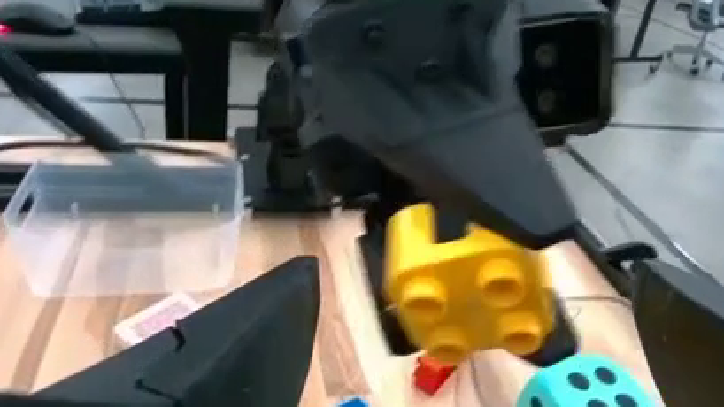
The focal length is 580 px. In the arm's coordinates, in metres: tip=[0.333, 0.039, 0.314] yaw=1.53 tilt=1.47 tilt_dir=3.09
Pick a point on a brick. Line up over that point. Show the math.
Brick: pixel (461, 278)
Where the gripper would land: (461, 358)
Offset right in the picture ≈ -0.003 m
Offset up in the picture ≈ 0.008 m
Picture right, in the arm's axes = (cos(yaw), sin(yaw)) = (cos(1.53), sin(1.53)) = (0.041, 0.999)
Picture up, in the arm's axes = (-sin(yaw), cos(yaw)) = (-0.999, 0.041)
Move = offset right × picture right + offset up × picture up = -0.003 × (0.041, 0.999) + 0.008 × (-0.999, 0.041) = (-0.008, -0.003) m
Target = tip + move = (0.333, 0.039) + (-0.008, -0.003) = (0.325, 0.036) m
Length of the move = √((-0.008)² + (-0.003)²) = 0.009 m
Lined up before moving (within 0.02 m)? 0.009 < 0.02, so yes
